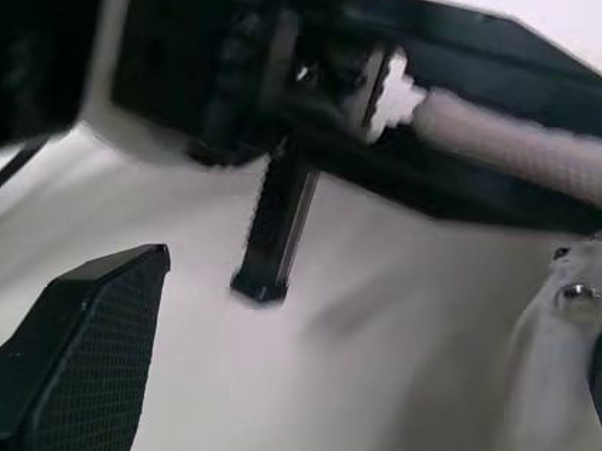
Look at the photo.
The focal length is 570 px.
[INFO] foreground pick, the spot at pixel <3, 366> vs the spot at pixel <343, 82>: spot at pixel <3, 366>
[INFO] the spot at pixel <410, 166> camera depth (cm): 9
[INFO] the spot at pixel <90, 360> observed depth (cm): 7
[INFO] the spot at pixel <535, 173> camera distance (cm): 8
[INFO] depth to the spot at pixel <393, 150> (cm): 9
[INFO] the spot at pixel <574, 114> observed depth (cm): 8
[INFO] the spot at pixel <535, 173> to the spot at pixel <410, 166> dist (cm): 2
